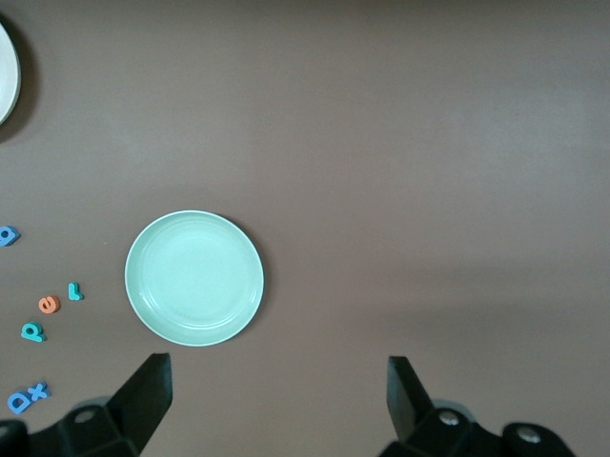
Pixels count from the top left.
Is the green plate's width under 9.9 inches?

yes

